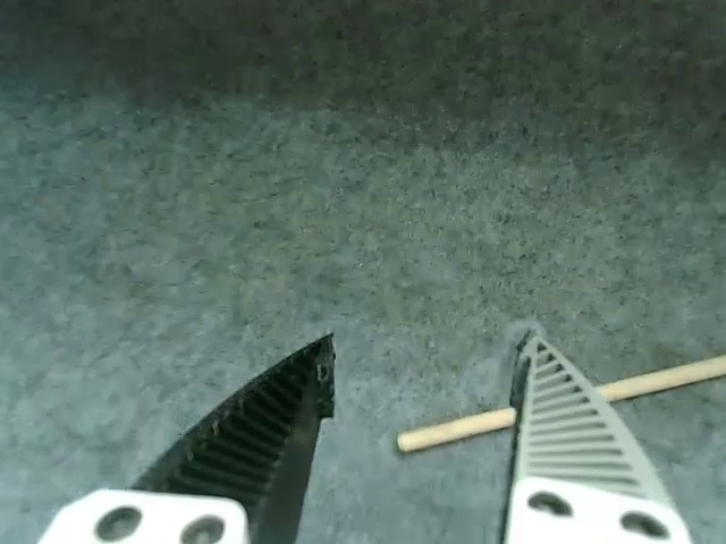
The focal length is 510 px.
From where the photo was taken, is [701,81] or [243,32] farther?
[243,32]

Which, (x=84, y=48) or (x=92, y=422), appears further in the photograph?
(x=84, y=48)

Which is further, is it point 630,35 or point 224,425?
point 630,35

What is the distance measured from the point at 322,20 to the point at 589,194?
0.466 feet

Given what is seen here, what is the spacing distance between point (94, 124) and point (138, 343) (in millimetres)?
109

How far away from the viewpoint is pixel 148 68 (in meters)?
0.24

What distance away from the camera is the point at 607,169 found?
194mm

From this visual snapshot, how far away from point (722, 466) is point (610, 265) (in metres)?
0.07

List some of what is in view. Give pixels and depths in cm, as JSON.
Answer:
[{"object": "loose chopstick", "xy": [454, 428], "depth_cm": 16.8}]

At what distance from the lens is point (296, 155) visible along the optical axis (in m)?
0.21

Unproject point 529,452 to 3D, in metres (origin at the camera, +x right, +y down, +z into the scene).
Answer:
(0.029, 0.031, 0.088)

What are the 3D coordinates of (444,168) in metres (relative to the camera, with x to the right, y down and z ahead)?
(0.032, -0.041, 0.203)

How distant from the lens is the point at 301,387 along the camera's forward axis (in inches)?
4.58

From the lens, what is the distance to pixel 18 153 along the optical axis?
235 mm

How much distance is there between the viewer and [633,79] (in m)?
0.20

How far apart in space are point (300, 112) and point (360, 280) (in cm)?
8.2

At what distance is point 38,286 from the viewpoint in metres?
0.21

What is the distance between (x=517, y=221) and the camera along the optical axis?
0.19 meters
